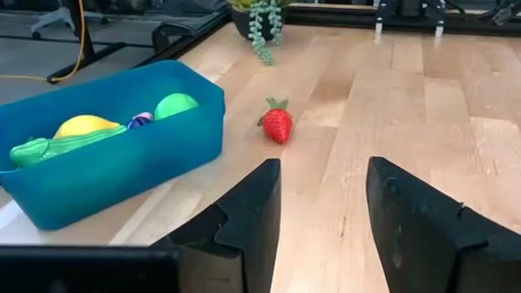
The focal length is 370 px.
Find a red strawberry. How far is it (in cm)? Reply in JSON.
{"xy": [275, 120], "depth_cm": 37.9}
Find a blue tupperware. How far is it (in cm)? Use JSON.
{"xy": [89, 177], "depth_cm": 28.8}
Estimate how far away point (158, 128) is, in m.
0.306
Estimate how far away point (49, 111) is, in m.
0.363
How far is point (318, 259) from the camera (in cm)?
25.6
